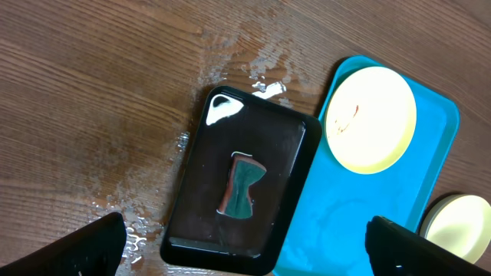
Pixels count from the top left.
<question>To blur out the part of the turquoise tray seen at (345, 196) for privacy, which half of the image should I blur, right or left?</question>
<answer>Right</answer>
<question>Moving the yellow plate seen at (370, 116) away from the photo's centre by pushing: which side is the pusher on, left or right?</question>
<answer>Left</answer>
